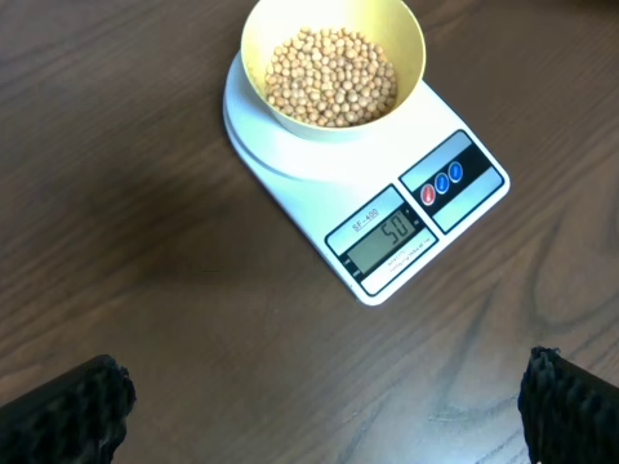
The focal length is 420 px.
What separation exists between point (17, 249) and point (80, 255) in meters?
0.05

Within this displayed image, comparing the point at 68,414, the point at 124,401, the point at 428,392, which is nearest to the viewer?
the point at 68,414

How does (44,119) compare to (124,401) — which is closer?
(124,401)

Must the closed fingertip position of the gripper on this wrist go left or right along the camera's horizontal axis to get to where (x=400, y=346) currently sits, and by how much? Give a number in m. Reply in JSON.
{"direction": "right", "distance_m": 0.063}

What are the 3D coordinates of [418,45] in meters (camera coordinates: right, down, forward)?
(0.072, -0.122, 0.271)

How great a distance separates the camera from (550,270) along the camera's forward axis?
12.34 inches

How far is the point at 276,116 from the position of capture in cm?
26.6

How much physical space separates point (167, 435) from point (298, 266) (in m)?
0.15

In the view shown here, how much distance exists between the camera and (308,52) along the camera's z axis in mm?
306

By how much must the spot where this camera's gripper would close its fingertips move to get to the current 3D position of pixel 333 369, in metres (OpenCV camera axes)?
(0.014, 0.064, 0.201)

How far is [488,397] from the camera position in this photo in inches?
11.44

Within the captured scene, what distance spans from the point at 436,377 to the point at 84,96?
35.6cm

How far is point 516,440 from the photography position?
28.3cm

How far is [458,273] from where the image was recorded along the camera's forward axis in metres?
0.31

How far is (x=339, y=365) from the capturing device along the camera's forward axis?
0.30m

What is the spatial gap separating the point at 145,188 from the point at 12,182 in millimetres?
103

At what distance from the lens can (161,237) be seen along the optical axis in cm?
32.2

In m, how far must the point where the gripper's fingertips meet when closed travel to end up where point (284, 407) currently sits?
0.21

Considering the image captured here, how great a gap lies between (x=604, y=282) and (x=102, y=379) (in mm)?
351

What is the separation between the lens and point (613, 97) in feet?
1.15

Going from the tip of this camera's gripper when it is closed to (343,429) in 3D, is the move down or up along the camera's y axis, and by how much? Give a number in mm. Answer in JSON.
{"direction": "down", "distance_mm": 102}

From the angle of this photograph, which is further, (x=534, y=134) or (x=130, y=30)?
(x=130, y=30)

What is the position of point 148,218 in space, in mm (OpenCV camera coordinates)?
(-122, -10, 326)

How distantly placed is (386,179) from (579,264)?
0.17m

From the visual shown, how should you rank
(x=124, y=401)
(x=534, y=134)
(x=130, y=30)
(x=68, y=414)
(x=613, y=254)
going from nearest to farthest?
(x=68, y=414)
(x=124, y=401)
(x=613, y=254)
(x=534, y=134)
(x=130, y=30)

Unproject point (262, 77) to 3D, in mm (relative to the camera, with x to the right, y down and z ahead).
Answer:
(-32, -107, 293)
